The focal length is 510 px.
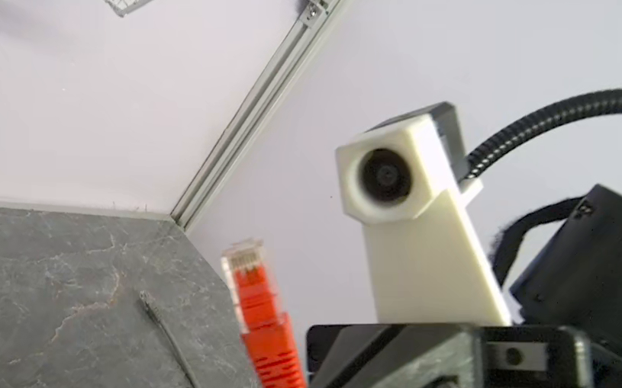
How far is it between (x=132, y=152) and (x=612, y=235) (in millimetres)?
613

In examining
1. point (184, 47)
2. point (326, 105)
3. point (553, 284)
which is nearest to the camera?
point (553, 284)

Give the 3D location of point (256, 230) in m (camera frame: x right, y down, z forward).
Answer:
(-0.093, 0.058, 0.861)

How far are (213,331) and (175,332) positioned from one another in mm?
74

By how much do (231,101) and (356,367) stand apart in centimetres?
70.4

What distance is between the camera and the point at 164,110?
72.4 cm

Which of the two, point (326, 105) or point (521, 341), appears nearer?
point (521, 341)

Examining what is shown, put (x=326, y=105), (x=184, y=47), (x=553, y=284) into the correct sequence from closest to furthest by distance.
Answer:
(x=553, y=284) < (x=184, y=47) < (x=326, y=105)

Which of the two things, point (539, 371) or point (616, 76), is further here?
point (616, 76)

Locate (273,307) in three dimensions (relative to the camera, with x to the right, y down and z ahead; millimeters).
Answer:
(-10, 28, 137)

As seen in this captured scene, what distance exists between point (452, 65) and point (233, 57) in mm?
294

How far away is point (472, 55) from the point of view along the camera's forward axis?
2.552ft

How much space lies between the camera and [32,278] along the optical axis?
480mm

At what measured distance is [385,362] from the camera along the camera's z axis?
175 millimetres

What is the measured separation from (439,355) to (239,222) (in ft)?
2.34

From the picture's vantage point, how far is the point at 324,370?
18.0cm

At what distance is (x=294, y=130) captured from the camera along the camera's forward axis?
854mm

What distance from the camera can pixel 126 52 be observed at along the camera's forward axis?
0.61 meters

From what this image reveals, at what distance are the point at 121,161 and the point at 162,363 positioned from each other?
0.31 m

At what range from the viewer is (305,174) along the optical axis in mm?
841

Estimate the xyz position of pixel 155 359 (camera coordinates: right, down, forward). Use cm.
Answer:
(-16.6, 16.6, 52.1)

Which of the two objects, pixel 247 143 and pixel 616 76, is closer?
pixel 616 76

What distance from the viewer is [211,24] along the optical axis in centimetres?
70.5
